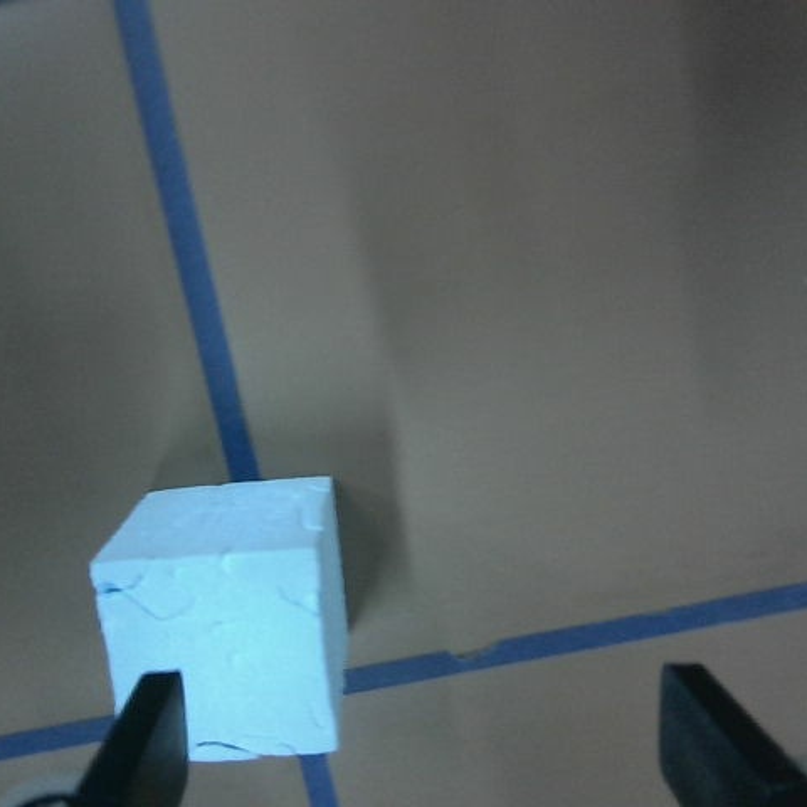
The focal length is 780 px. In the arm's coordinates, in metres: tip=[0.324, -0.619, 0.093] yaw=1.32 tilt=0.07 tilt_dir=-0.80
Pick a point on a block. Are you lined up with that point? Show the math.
Block: pixel (216, 580)
Spot straight below the gripper: (406, 526)
Offset right in the picture ~ -0.050 m
Offset up in the picture ~ 0.006 m (as if seen from straight overhead; perspective puts the point's pixel below the landing spot)
Picture right, in the arm's axes = (cos(yaw), sin(yaw)) = (cos(1.32), sin(1.32)) = (0.248, 0.969)
Picture up, in the arm's axes = (-sin(yaw), cos(yaw)) = (-0.969, 0.248)
Move = offset right * picture right + offset up * picture up = -0.050 * (0.248, 0.969) + 0.006 * (-0.969, 0.248) = (-0.018, -0.047) m
Goal = tip + move = (0.324, -0.619) + (-0.018, -0.047) = (0.306, -0.666) m
Length of the move = sqrt((-0.018)**2 + (-0.047)**2) = 0.050 m
Lined up (within 0.02 m)? 0.050 >= 0.02, so no
